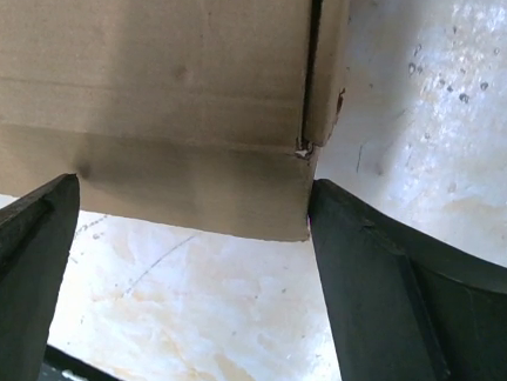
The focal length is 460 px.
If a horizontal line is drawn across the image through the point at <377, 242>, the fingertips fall above it.
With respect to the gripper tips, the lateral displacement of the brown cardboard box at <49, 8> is 3.9 cm left.
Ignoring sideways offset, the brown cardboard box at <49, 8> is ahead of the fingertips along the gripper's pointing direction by 2.9 cm.
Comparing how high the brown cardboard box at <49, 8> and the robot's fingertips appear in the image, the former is higher.
